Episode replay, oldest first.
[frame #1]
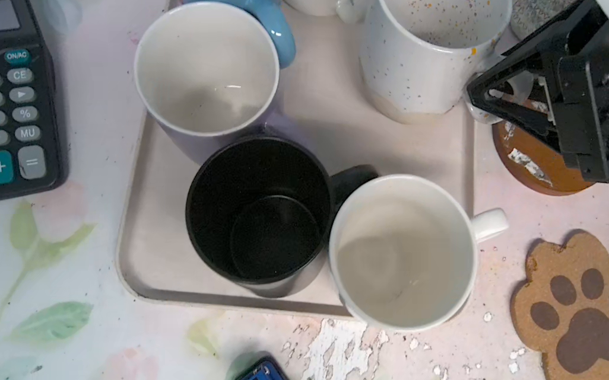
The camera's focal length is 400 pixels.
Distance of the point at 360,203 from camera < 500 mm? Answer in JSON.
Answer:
{"value": true}
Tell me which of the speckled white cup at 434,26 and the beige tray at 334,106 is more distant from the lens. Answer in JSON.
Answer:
{"value": "beige tray"}
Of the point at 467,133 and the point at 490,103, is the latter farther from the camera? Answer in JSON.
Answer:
{"value": false}
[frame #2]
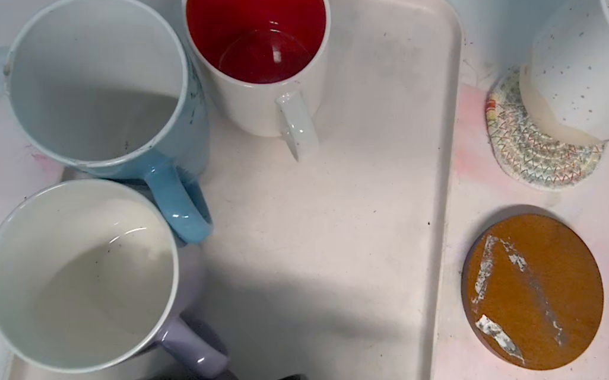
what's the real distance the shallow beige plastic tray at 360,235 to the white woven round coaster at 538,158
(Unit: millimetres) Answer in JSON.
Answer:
{"value_mm": 158}
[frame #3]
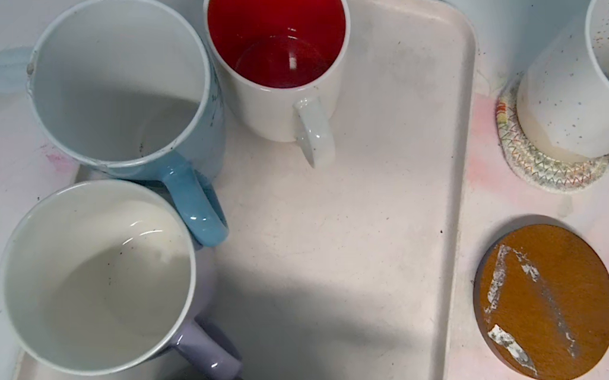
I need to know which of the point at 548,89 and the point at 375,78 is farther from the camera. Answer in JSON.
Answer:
{"value": "point at 375,78"}
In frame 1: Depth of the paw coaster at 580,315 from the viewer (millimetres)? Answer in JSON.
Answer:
{"value_mm": 290}
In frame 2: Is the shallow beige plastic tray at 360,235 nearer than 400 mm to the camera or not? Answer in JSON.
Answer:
{"value": true}
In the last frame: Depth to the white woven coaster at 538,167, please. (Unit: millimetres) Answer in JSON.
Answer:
{"value_mm": 302}
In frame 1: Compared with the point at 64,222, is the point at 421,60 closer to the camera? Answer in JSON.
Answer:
{"value": true}
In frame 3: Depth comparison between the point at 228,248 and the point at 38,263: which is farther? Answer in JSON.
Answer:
{"value": "point at 228,248"}
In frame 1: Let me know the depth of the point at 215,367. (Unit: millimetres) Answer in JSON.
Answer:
{"value_mm": 297}
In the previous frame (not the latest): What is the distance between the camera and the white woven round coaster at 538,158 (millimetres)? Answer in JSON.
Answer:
{"value_mm": 303}
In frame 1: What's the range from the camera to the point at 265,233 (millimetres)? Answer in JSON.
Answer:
{"value_mm": 315}
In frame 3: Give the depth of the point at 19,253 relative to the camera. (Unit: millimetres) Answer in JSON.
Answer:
{"value_mm": 209}
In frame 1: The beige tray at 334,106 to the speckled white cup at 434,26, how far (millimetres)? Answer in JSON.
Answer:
{"value_mm": 101}
